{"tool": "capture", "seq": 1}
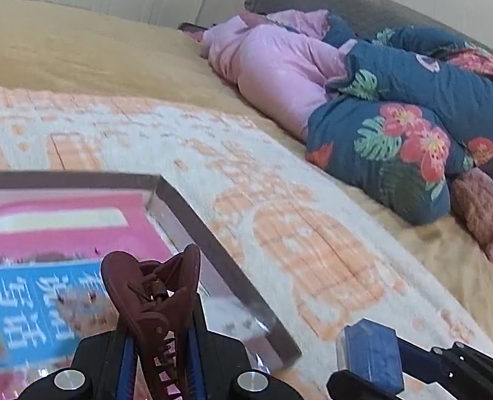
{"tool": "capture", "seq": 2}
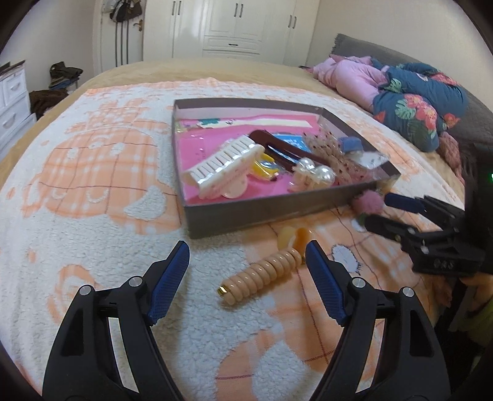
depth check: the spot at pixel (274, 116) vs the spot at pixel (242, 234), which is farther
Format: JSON {"estimate": "spot at pixel (274, 116)"}
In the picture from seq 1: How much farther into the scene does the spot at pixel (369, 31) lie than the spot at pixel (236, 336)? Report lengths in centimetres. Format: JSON {"estimate_cm": 134.0}
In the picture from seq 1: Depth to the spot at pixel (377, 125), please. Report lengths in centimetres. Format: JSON {"estimate_cm": 74.0}
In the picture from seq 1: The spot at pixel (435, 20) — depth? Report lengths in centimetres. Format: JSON {"estimate_cm": 155.2}
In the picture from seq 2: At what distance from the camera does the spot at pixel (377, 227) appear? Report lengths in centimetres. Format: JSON {"estimate_cm": 14.1}
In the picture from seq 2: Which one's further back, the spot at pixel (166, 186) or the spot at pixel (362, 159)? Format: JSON {"estimate": "spot at pixel (362, 159)"}
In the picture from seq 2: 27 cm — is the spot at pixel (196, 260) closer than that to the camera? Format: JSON {"estimate": true}
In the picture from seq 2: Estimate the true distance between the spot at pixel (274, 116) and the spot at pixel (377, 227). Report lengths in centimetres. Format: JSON {"estimate_cm": 27.2}
